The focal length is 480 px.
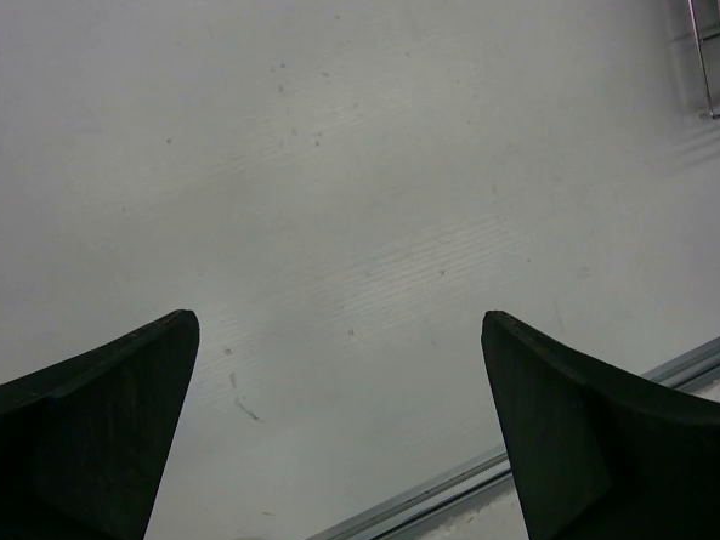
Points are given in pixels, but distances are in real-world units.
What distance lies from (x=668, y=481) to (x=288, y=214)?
302 mm

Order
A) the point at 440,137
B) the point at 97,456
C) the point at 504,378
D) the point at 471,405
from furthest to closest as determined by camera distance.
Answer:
the point at 471,405 → the point at 440,137 → the point at 504,378 → the point at 97,456

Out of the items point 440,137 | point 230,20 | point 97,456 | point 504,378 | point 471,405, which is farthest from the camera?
point 471,405

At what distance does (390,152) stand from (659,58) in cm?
24.9

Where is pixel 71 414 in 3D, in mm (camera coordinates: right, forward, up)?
(-53, 85, -26)

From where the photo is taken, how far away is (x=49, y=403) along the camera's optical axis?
0.261ft

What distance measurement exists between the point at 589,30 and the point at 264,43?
0.258 m

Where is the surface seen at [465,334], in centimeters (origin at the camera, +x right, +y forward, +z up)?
(8.5, 38.4, -5.2)

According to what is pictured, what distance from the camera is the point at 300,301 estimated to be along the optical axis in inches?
13.82

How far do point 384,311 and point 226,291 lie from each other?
119mm

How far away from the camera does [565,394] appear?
0.299 ft

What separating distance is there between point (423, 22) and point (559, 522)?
342 millimetres

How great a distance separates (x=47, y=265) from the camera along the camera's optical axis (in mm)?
310

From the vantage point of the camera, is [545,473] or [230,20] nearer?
[545,473]

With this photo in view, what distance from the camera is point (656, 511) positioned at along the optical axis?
67 millimetres

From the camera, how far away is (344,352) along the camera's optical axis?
363 mm

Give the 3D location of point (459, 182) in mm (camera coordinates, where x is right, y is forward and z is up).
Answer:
(77, 367, 68)

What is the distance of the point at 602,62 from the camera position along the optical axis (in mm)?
382

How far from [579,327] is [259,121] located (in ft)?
1.021

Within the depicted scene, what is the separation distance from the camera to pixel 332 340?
360mm

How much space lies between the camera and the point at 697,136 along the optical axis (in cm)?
41.1

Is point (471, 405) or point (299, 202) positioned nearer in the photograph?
point (299, 202)

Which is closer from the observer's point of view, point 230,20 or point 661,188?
point 230,20
